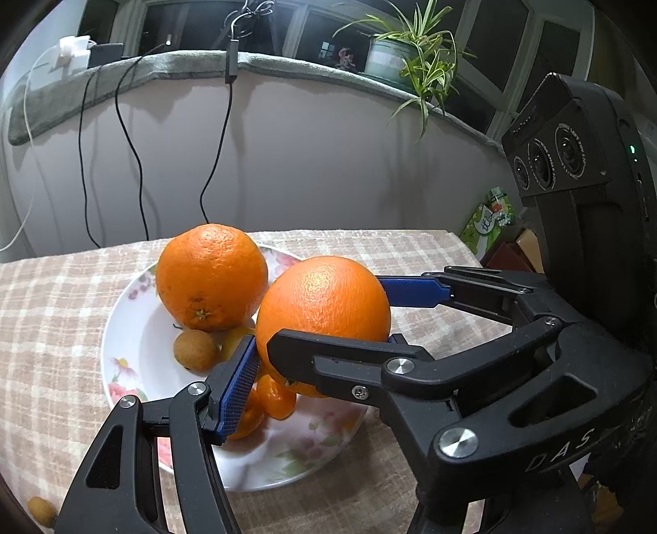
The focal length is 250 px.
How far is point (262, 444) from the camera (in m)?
0.115
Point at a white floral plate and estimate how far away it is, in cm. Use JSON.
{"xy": [281, 453], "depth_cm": 10.9}
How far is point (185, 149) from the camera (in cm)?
31.0
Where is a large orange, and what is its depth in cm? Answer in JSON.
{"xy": [329, 295], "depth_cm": 10.0}
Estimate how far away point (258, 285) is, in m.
0.151
